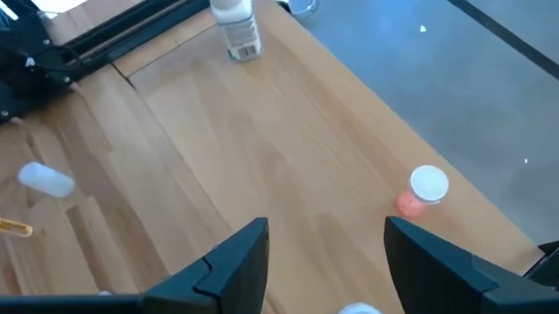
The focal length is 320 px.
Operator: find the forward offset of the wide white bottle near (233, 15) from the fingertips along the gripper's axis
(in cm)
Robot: About 23.8 centimeters.
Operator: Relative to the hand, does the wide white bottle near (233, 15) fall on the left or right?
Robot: Left.
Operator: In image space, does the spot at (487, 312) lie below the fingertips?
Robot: Yes.
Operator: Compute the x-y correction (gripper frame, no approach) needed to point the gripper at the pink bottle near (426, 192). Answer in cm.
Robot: Right 7.6 centimeters, then down 3.3 centimeters.
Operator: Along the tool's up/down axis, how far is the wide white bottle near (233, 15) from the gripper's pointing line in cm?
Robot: Up 9.4 centimeters.
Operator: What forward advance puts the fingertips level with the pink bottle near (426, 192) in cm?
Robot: About 10.5 centimeters.
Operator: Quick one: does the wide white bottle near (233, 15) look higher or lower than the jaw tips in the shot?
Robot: Higher.
